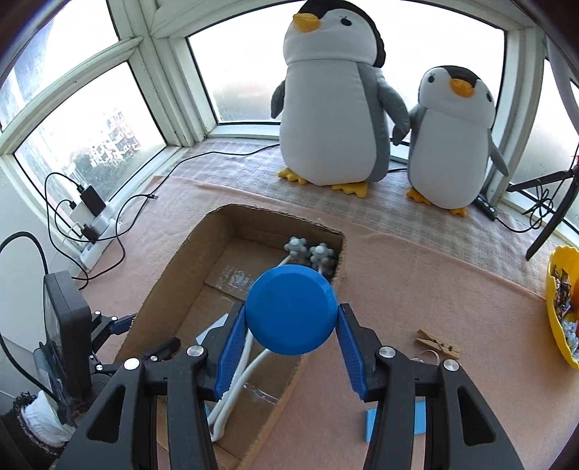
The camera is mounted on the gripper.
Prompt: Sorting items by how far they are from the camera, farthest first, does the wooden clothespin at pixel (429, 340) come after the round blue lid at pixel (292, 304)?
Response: no

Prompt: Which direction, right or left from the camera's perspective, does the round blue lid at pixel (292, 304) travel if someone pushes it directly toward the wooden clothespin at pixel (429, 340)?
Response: right

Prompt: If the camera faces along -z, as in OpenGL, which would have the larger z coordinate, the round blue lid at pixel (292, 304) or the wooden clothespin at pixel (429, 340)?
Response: the round blue lid

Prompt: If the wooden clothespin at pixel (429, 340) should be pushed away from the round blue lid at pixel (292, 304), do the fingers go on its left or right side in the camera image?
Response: left

